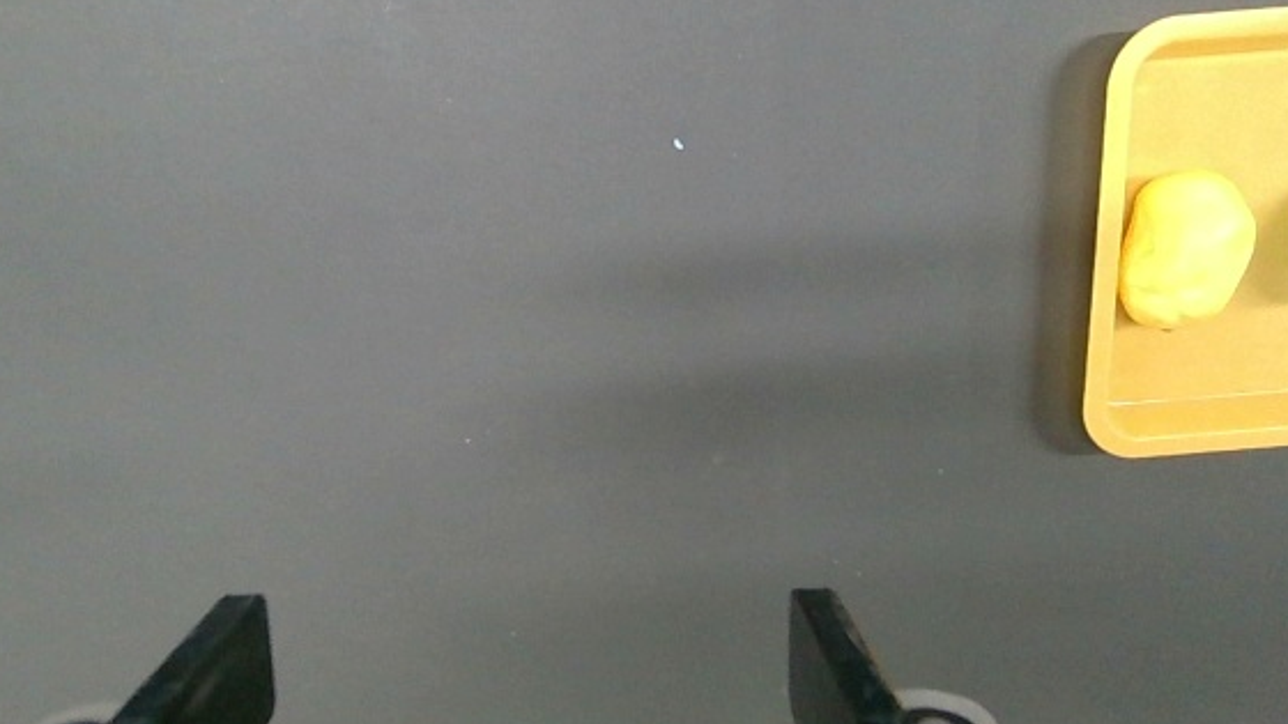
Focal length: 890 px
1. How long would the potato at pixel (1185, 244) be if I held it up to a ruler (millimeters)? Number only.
92
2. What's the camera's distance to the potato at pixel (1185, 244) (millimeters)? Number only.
496
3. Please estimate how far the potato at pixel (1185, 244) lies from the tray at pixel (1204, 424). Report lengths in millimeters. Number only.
132
